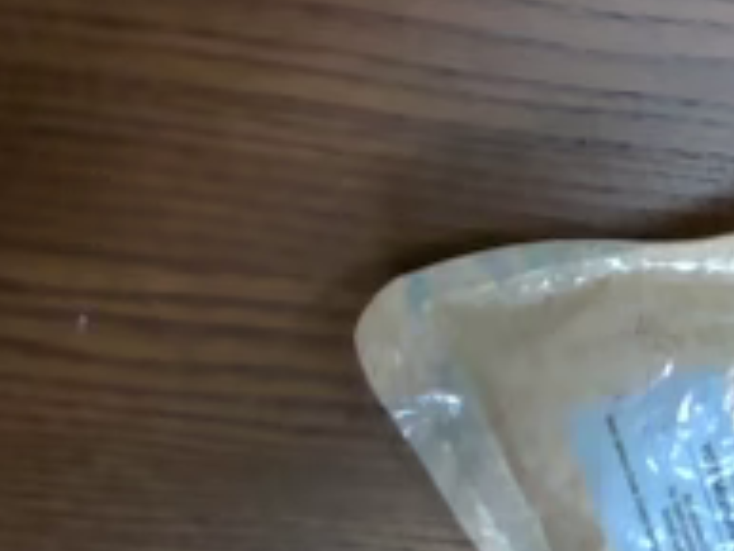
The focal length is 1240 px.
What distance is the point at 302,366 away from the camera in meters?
0.290

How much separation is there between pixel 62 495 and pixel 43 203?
67 mm

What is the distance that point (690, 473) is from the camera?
9.61 inches

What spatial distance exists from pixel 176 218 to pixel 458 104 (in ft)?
0.218

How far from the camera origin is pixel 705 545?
0.246m

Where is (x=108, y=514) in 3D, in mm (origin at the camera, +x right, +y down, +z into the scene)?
(-57, 56, 302)

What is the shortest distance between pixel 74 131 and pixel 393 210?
6.9cm

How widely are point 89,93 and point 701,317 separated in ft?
0.455

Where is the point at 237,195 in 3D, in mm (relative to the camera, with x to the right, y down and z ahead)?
(-26, -17, 285)

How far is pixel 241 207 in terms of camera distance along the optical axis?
0.937 feet

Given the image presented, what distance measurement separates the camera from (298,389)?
0.291m

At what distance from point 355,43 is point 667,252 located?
82 millimetres

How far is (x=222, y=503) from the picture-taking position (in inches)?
11.74

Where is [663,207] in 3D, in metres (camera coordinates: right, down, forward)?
(0.067, -0.016, 0.275)

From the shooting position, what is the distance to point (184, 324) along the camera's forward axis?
0.291 m

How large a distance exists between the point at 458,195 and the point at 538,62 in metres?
0.034

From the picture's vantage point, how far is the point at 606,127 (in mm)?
274

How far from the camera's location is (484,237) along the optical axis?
0.921 ft
